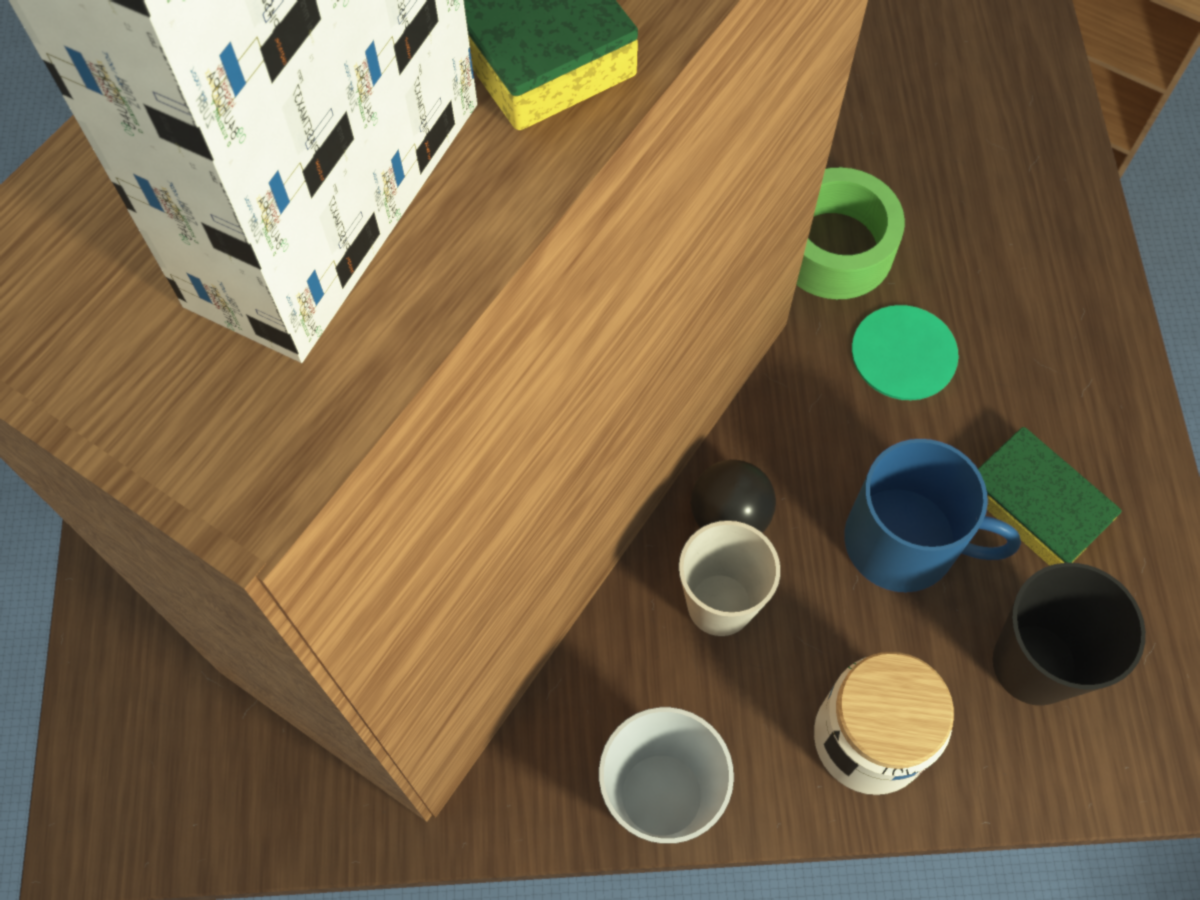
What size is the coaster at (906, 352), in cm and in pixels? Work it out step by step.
Actual size ≈ 8.9 cm
Edge pixels: (852, 352), (957, 352)
Apparent size = 957 − 852 = 105 px
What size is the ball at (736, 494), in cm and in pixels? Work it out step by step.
Actual size ≈ 6.4 cm
Edge pixels: (692, 492), (775, 497)
Apparent size = √((775 − 692)² + (497 − 492)²) = 83 px
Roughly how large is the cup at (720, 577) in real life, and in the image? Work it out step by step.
Actual size ≈ 7.9 cm
Edge pixels: (688, 610), (763, 535)
Apparent size = √((763 − 688)² + (610 − 535)²) = 106 px
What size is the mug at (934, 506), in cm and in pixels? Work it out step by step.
Actual size ≈ 11.5 cm
Edge pixels: (845, 540), (985, 487)
Apparent size = √((985 − 845)² + (540 − 487)²) = 150 px
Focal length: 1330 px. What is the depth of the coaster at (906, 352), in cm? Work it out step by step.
Distance from the camera = focal length × actual size ÷ apparent size = 1330 × 8.9 ÷ 105 = 112.7 cm
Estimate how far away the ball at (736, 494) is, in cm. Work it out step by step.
Distance from the camera = focal length × actual size ÷ apparent size = 1330 × 6.4 ÷ 83 = 102.6 cm
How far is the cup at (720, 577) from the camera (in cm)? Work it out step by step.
Distance from the camera = focal length × actual size ÷ apparent size = 1330 × 7.9 ÷ 106 = 99.1 cm
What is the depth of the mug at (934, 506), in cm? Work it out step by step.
Distance from the camera = focal length × actual size ÷ apparent size = 1330 × 11.5 ÷ 150 = 102.0 cm
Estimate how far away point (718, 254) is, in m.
0.807
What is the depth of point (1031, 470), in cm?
105.8
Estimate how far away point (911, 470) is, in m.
1.041
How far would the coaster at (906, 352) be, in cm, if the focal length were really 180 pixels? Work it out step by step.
Distance from the camera = focal length × actual size ÷ apparent size = 180 × 8.9 ÷ 105 = 15.3 cm
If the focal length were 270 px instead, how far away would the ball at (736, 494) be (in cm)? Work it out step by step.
Distance from the camera = focal length × actual size ÷ apparent size = 270 × 6.4 ÷ 83 = 20.8 cm
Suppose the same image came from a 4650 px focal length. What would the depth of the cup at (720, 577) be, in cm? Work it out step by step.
Distance from the camera = focal length × actual size ÷ apparent size = 4650 × 7.9 ÷ 106 = 346.6 cm
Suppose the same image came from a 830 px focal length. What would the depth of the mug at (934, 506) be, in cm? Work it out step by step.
Distance from the camera = focal length × actual size ÷ apparent size = 830 × 11.5 ÷ 150 = 63.6 cm
